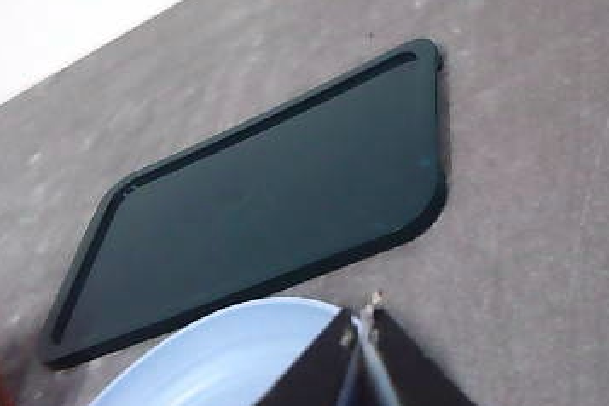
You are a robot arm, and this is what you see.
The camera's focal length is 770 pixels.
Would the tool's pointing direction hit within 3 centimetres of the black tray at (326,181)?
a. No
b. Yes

a. No

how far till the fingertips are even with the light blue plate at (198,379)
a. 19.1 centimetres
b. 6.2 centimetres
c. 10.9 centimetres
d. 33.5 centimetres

a. 19.1 centimetres

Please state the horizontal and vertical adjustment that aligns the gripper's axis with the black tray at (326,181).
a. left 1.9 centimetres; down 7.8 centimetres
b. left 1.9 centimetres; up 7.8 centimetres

a. left 1.9 centimetres; down 7.8 centimetres

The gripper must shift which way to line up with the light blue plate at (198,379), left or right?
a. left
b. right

a. left

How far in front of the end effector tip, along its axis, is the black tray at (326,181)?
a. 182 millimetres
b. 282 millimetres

b. 282 millimetres

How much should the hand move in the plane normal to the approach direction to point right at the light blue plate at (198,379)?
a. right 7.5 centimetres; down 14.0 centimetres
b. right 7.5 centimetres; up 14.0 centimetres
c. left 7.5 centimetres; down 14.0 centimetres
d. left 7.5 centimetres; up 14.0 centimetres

c. left 7.5 centimetres; down 14.0 centimetres

